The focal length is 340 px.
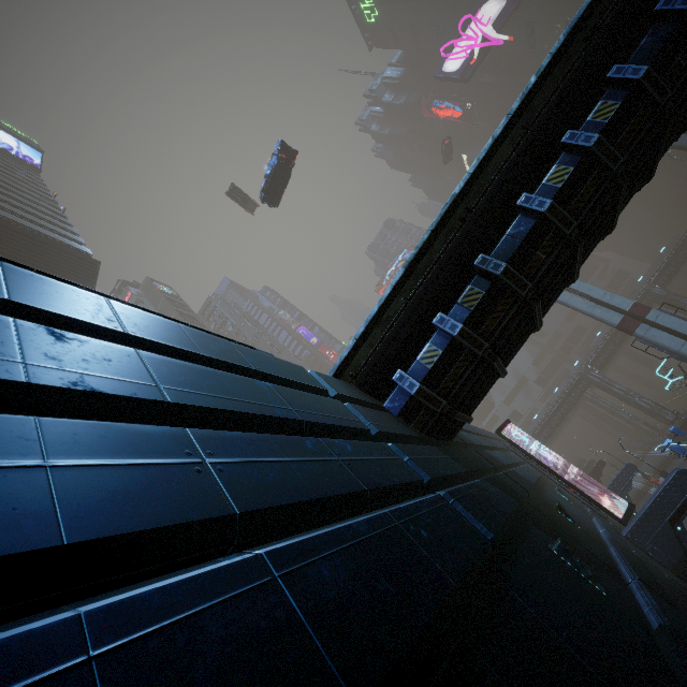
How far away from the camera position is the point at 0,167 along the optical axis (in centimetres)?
4112

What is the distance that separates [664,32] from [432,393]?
24.5 feet

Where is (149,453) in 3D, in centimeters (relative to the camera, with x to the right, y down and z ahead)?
(-99, 56, 176)

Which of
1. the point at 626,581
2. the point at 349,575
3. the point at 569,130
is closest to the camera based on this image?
the point at 349,575

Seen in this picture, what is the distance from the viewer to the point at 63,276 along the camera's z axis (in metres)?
29.2

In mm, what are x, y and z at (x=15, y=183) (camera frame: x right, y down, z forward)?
(-38038, -18615, 39844)

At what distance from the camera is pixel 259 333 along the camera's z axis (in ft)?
250

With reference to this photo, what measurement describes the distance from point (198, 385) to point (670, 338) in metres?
30.4

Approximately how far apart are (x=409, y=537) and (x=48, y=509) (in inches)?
91.6

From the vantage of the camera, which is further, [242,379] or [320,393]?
[320,393]

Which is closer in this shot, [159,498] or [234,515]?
[159,498]

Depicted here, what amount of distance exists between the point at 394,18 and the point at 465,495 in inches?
3652

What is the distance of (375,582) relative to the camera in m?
1.95

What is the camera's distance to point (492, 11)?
53.0 meters

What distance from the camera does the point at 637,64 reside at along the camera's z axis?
606 centimetres

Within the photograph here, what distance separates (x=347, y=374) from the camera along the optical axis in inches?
286

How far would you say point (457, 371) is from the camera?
21.4 ft

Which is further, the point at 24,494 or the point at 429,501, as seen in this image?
the point at 429,501

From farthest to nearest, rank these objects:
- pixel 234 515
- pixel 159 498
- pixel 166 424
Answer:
pixel 166 424 → pixel 234 515 → pixel 159 498

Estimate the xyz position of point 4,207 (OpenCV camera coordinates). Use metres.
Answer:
(-29.29, -11.74, 29.70)

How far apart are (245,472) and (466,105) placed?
9737 cm

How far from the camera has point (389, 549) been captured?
2346 millimetres

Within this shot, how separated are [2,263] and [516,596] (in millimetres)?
5402
